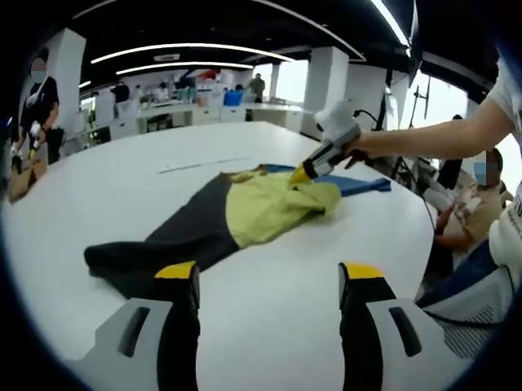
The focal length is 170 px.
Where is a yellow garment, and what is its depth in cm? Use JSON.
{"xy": [265, 208], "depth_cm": 32.5}
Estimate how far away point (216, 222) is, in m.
0.275
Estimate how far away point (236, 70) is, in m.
5.098
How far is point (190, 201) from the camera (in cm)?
31.8
